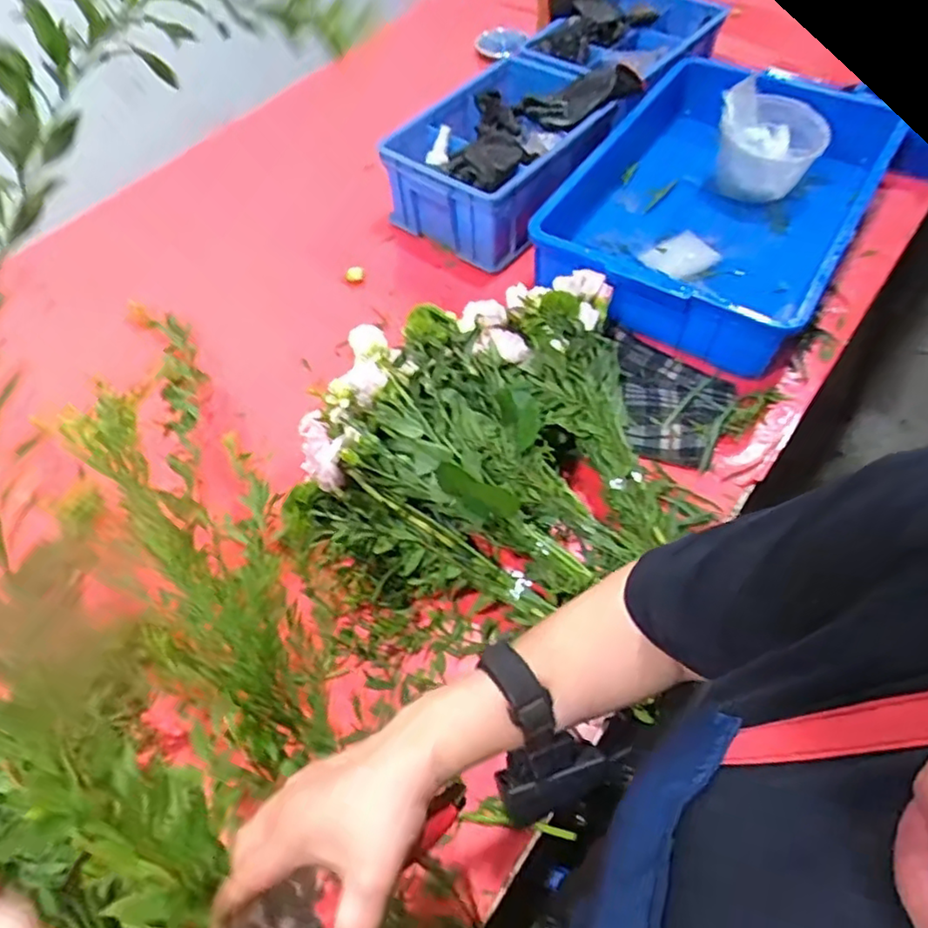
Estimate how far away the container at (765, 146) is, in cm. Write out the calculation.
Endpoints: (753, 74), (753, 203)
True span ≈ 22.9 cm
Span in the image = 203 - 74 = 129 px
Focal length ≈ 640 px
Depth = focal length · true span / span in the image = 640 · 22.9 / 129 = 113.6 cm
